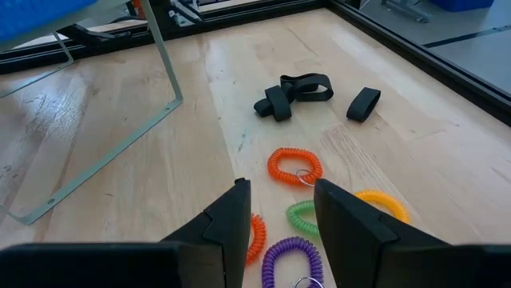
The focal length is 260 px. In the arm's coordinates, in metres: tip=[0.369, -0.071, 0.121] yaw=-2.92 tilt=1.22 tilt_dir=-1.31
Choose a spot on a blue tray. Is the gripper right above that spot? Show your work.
Blue tray: at (25, 14)
Spot straight below the gripper: below the picture
Gap right in the picture ≈ -0.172 m
Gap up in the picture ≈ 0.131 m
Picture right, in the arm's axes = (cos(yaw), sin(yaw)) = (cos(-2.92), sin(-2.92)) = (-0.976, -0.220)
Picture up, in the arm's axes = (-sin(yaw), cos(yaw)) = (0.220, -0.976)
Move = gap right · picture right + gap up · picture up = -0.172 · (-0.976, -0.220) + 0.131 · (0.220, -0.976) = (0.197, -0.090) m
Goal = tip + move = (0.369, -0.071) + (0.197, -0.090) = (0.566, -0.161) m
Distance to move = √(0.197² + (-0.090)²) = 0.217 m
Lined up (within 0.02 m)? 0.217 ≥ 0.02, so no
